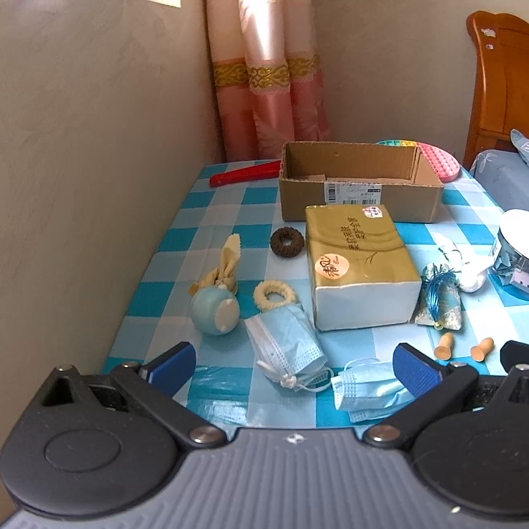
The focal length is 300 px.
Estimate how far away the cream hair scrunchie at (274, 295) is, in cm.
30.0
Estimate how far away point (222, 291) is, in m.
0.275
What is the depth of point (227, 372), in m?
0.258
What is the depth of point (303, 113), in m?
0.675
